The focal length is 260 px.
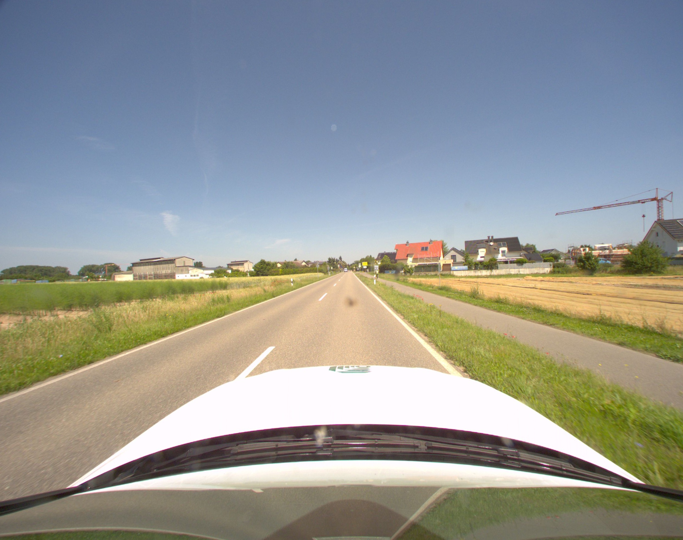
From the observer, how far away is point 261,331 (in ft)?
21.5

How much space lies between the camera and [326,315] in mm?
8636

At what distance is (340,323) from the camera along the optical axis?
7.21 meters

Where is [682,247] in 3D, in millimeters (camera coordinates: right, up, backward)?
(77117, 4627, -58619)

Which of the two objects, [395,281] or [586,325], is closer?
[586,325]

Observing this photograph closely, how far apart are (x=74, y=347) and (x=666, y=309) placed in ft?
69.7

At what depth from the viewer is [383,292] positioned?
1446 cm

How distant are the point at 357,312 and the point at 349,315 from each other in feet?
2.37

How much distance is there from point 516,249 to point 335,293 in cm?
7344

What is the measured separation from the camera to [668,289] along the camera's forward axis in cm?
2122

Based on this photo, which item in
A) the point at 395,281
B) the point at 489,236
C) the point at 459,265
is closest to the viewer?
the point at 395,281

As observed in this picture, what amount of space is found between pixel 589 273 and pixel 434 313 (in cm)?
6316

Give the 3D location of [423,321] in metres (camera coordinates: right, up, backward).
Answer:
(2.04, -1.37, -6.74)

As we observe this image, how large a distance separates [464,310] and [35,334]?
1392cm

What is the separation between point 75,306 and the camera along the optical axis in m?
16.6

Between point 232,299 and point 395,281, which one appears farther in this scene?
point 395,281

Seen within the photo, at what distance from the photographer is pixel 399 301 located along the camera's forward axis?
1102 centimetres

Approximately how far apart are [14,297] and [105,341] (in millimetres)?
15024

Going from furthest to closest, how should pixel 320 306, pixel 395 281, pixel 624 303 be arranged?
pixel 395 281
pixel 624 303
pixel 320 306

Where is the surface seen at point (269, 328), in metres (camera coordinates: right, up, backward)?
(-2.05, -1.59, -6.87)

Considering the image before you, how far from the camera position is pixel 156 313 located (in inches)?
367

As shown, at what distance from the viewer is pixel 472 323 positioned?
24.3ft

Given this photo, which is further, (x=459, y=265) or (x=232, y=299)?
(x=459, y=265)
